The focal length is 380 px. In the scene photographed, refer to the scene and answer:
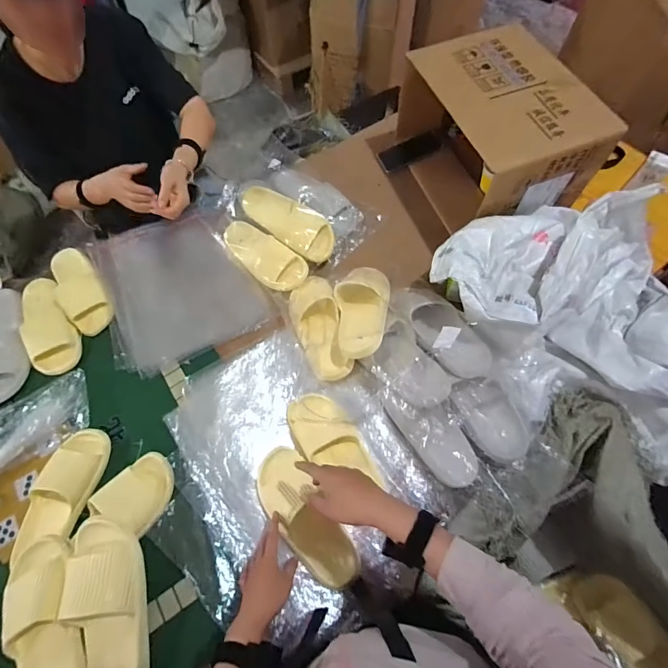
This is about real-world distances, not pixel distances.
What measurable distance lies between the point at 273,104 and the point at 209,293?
150.9 cm

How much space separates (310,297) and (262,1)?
1.75 meters

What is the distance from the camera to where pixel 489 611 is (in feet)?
1.22

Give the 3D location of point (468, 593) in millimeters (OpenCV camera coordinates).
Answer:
(136, 263, 386)

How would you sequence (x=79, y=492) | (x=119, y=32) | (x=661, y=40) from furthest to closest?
(x=661, y=40) > (x=119, y=32) > (x=79, y=492)

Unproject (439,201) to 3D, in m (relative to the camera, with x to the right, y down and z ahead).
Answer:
(0.262, -0.330, 0.949)

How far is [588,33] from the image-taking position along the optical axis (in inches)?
56.56

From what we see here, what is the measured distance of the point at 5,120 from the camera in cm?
81.4

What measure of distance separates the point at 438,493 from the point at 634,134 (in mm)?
1562

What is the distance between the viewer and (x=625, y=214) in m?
0.64

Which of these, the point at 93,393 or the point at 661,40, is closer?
the point at 93,393

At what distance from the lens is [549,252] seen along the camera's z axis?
718 millimetres

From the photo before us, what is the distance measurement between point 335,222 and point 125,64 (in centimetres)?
56.3

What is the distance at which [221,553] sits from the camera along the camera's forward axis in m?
0.64

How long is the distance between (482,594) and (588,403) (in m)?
0.44

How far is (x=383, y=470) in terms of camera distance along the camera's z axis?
2.266 feet

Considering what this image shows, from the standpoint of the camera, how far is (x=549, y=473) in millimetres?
639

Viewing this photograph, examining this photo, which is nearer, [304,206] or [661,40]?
[304,206]

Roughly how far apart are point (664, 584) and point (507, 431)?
279 millimetres

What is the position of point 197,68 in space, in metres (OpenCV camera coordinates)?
(-0.665, -1.297, 1.861)

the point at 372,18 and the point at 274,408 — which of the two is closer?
the point at 274,408

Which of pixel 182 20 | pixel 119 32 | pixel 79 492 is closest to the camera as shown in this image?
pixel 79 492

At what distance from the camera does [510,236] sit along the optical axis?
0.74 meters
